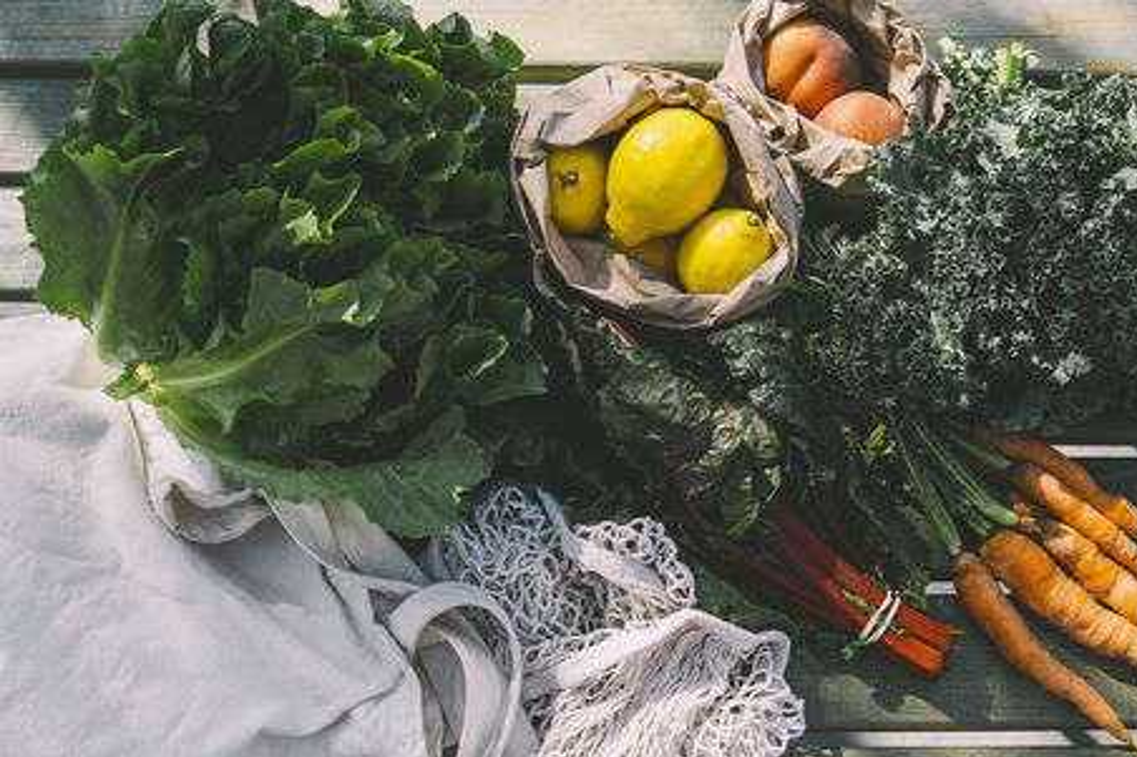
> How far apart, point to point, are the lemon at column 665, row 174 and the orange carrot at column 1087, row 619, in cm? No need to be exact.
37
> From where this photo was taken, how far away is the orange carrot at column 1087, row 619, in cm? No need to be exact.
83
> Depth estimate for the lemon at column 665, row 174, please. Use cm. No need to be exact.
76
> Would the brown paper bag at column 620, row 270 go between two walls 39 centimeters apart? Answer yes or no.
yes
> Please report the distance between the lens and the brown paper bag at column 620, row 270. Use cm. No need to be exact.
80
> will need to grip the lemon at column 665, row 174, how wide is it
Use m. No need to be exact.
0.06
